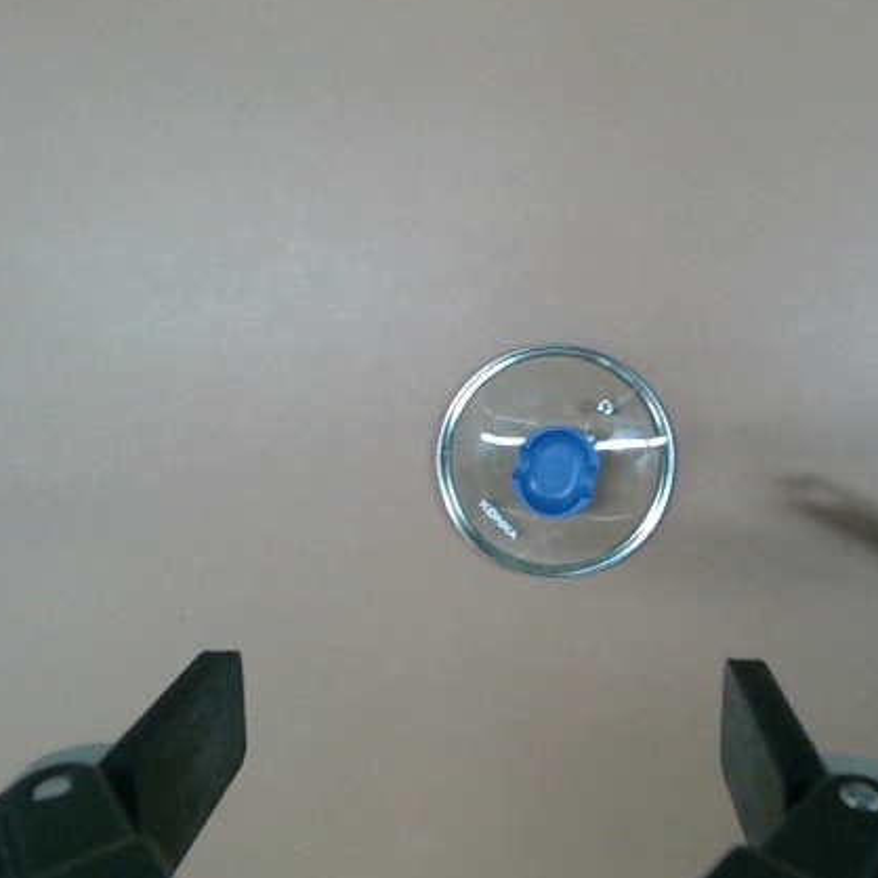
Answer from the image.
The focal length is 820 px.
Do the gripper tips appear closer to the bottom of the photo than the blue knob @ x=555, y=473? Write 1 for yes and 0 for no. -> 1
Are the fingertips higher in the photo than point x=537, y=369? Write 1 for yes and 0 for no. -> 0
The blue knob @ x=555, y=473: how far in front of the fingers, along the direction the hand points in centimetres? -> 38
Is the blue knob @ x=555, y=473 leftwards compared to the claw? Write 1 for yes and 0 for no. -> 0
